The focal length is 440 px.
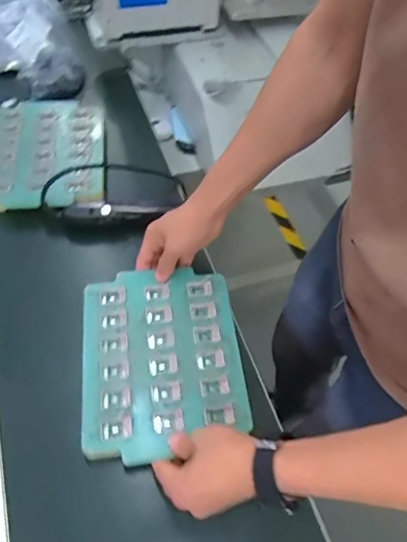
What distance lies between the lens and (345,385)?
59.7 cm

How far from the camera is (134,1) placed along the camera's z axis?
0.703m

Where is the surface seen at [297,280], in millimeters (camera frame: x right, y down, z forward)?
(143, 14, 673)

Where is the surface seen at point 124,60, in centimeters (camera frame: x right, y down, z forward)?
(-15.7, -41.7, 86.7)

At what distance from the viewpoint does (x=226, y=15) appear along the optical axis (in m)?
0.796

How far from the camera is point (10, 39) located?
77.4 cm

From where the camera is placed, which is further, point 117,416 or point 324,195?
point 324,195

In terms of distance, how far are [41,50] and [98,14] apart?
0.400 feet

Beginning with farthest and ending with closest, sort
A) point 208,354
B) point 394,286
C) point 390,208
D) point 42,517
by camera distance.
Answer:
point 42,517 → point 208,354 → point 394,286 → point 390,208

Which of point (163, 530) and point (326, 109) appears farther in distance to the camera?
point (163, 530)

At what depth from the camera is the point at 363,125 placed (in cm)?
33.3

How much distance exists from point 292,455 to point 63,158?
529 mm

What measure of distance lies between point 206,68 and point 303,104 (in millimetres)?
419

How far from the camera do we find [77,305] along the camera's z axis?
73.4 cm

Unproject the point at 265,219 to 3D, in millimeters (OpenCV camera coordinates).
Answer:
(186, -153, 1314)

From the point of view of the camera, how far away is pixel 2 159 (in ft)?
2.174

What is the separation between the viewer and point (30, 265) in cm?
66.1

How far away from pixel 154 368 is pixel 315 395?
648mm

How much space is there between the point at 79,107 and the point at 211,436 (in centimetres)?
59.3

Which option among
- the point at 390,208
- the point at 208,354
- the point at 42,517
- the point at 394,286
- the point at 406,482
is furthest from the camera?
the point at 42,517

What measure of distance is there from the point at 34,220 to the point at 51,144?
5.38 inches

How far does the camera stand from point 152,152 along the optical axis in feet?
2.900

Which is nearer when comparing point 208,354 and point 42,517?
point 208,354
